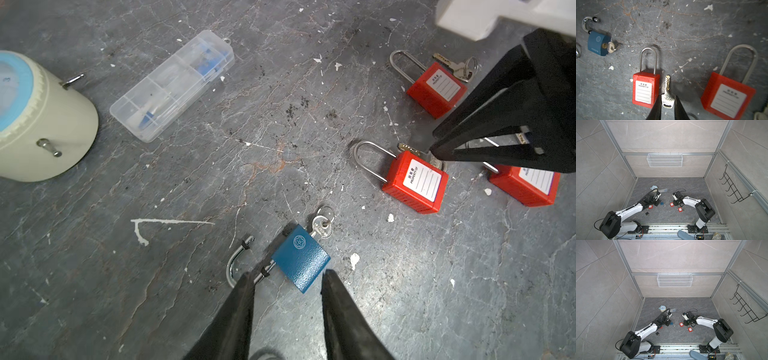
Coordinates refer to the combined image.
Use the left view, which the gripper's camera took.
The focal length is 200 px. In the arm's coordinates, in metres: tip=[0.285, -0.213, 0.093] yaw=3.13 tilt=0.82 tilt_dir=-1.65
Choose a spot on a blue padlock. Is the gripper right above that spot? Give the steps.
Blue padlock: at (300, 260)
Where the gripper would land: (279, 271)
Error right in the picture ≈ 0.017 m
Error up in the picture ≈ 0.008 m
Picture right, in the arm's axes = (cos(yaw), sin(yaw)) = (cos(3.13), sin(3.13)) = (-1.000, 0.012)
Picture up, in the arm's axes = (-sin(yaw), cos(yaw)) = (-0.012, -1.000)
Move = error right * picture right + error up * picture up = 0.017 * (-1.000, 0.012) + 0.008 * (-0.012, -1.000) = (-0.017, -0.008) m
Goal = tip + move = (0.285, -0.213) + (-0.017, -0.008) = (0.268, -0.221) m
Length of the move = sqrt((-0.017)^2 + (-0.008)^2) = 0.019 m
Lined up (within 0.02 m)? 0.019 < 0.02, so yes
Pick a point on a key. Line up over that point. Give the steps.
Key: at (322, 228)
Where the gripper would land: (279, 271)
Error right in the picture ≈ 0.038 m
Error up in the picture ≈ 0.031 m
Picture right, in the arm's axes = (cos(yaw), sin(yaw)) = (cos(3.13), sin(3.13)) = (-1.000, 0.012)
Picture up, in the arm's axes = (-sin(yaw), cos(yaw)) = (-0.012, -1.000)
Move = error right * picture right + error up * picture up = 0.038 * (-1.000, 0.012) + 0.031 * (-0.012, -1.000) = (-0.038, -0.031) m
Goal = tip + move = (0.285, -0.213) + (-0.038, -0.031) = (0.247, -0.244) m
Length of the move = sqrt((-0.038)^2 + (-0.031)^2) = 0.049 m
Lined up before the move (within 0.02 m)? 0.049 >= 0.02, so no
